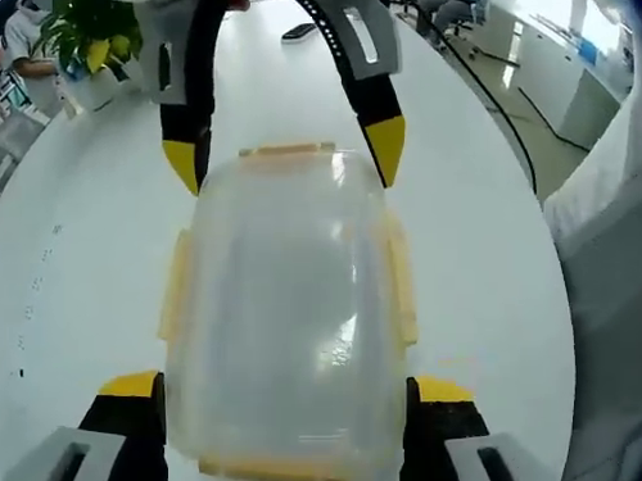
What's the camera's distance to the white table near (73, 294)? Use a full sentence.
From the lens, the white table near (73, 294) is about 0.20 m away.

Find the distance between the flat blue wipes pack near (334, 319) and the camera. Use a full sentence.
I can't answer that: there isn't a flat blue wipes pack in the photo.

